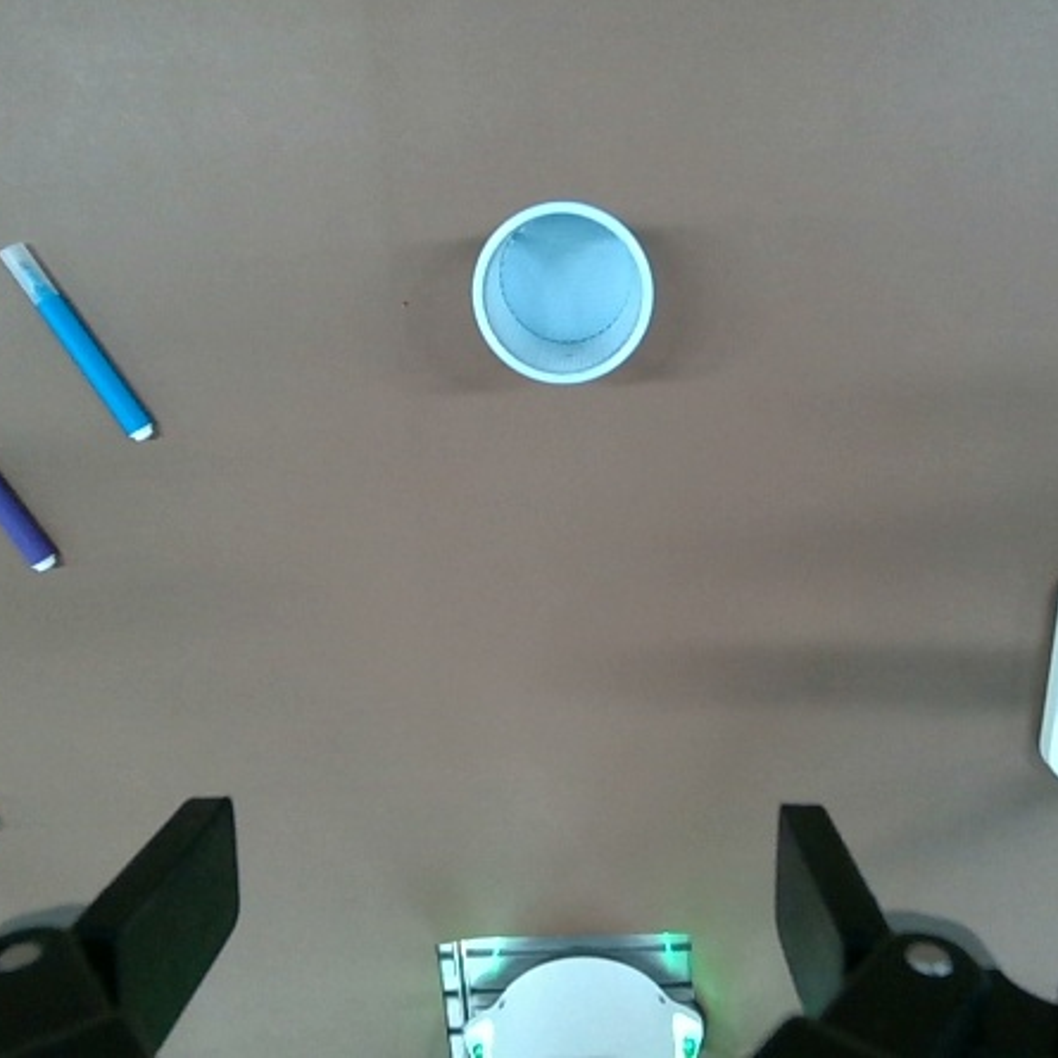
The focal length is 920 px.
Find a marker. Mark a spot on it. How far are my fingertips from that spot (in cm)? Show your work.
Where the fingertips would meet: at (517, 826), depth ≈ 16.4 cm
Marker: at (74, 334), depth ≈ 55.6 cm
Forward = object depth - fingertip depth = 55.6 - 16.4 = 39.2 cm
Right of the fingertips ≈ -29.6 cm
Down from the fingertips ≈ -15.5 cm
Total distance = √(forward² + right² + down²) = √(39.2² + (-29.6)² + (-15.5)²) = 51.5 cm
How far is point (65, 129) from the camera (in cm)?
52.6
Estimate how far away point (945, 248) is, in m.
0.544
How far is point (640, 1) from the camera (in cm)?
50.3
